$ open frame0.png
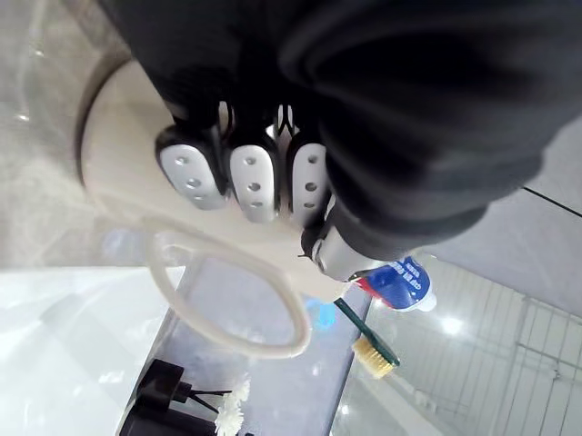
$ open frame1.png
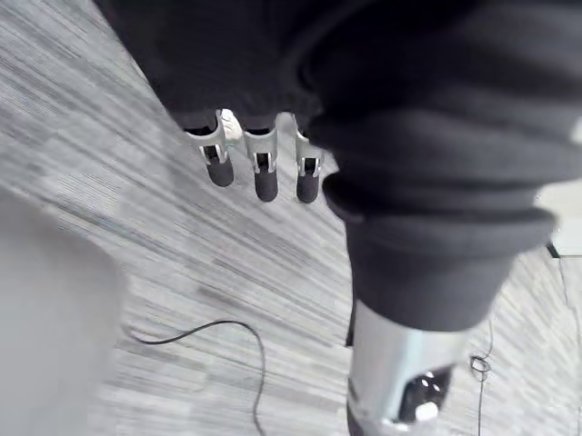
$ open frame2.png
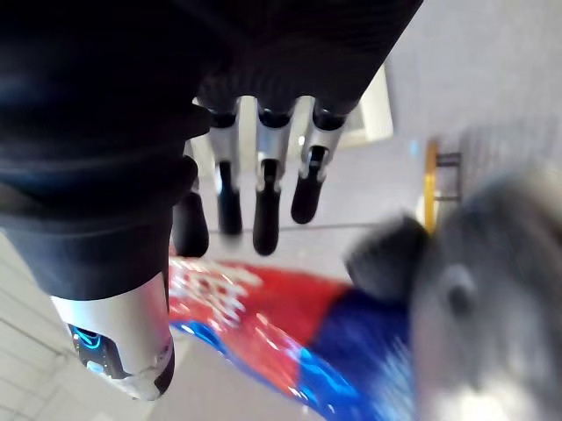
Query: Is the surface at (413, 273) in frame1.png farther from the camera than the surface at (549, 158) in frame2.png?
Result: no
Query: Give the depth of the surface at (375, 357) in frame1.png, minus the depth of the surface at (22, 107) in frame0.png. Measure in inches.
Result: -1 inch
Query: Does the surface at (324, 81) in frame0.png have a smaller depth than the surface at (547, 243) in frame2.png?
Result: yes
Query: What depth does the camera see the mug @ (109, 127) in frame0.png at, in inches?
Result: 5 inches
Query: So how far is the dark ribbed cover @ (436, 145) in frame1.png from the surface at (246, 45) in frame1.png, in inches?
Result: 2 inches
